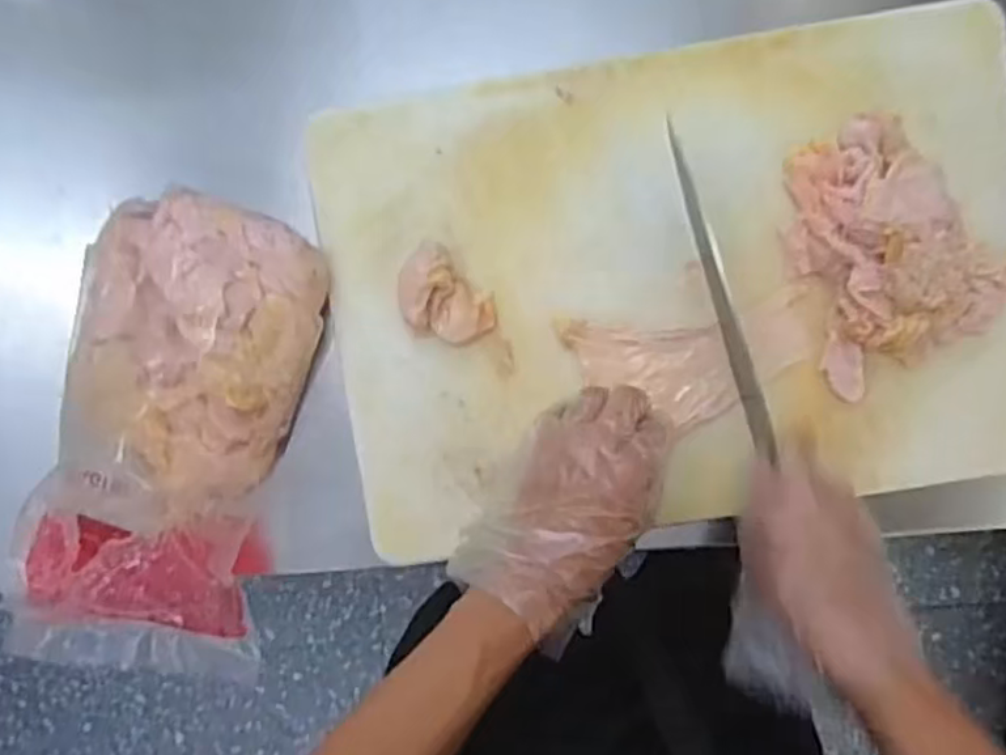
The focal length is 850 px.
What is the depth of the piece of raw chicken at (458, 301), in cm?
53.5
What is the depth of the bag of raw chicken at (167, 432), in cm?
54.0
